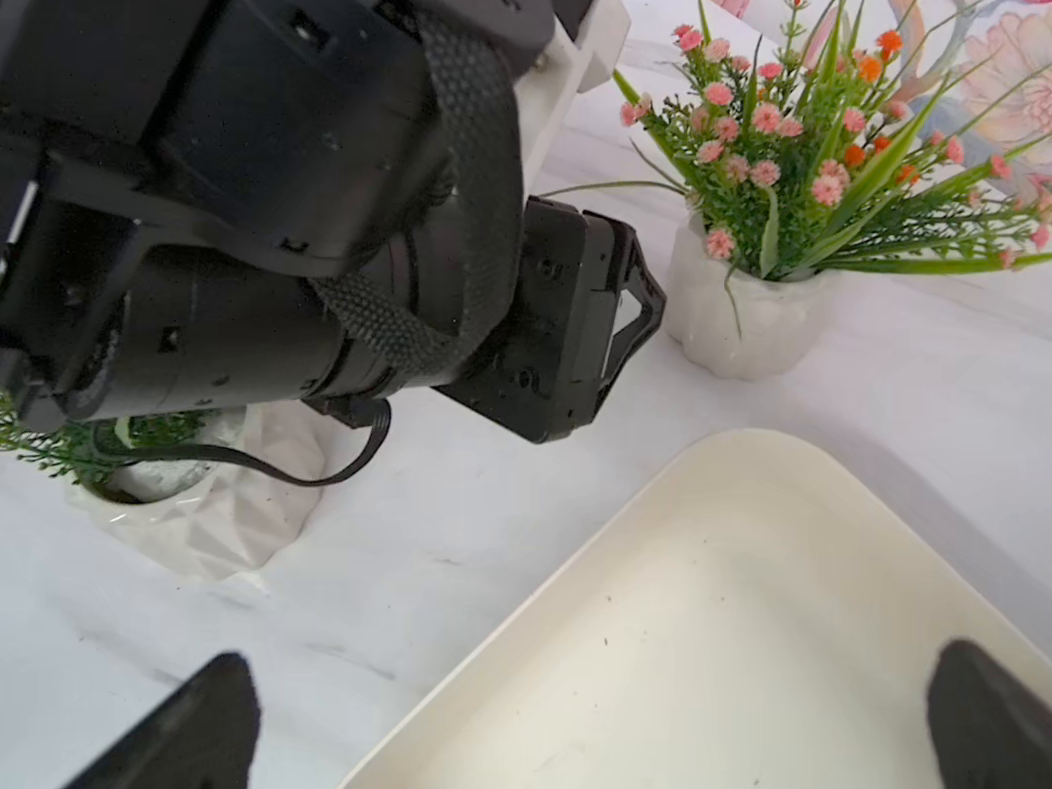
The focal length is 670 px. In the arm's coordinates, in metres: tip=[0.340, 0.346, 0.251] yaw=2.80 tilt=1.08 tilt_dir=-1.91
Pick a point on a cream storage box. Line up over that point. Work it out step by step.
Cream storage box: at (684, 682)
Spot straight below the gripper: (579, 787)
Gap right in the picture ≈ 0.047 m
Gap up in the picture ≈ 0.038 m
Picture right, in the arm's axes = (cos(yaw), sin(yaw)) = (cos(2.80), sin(2.80)) = (-0.942, 0.335)
Picture up, in the arm's axes = (-sin(yaw), cos(yaw)) = (-0.335, -0.942)
Move = gap right × picture right + gap up × picture up = 0.047 × (-0.942, 0.335) + 0.038 × (-0.335, -0.942) = (-0.057, -0.020) m
Goal = tip + move = (0.340, 0.346) + (-0.057, -0.020) = (0.283, 0.326) m
Length of the move = √((-0.057)² + (-0.020)²) = 0.060 m
Already lined up (within 0.02 m)? 0.060 ≥ 0.02, so no
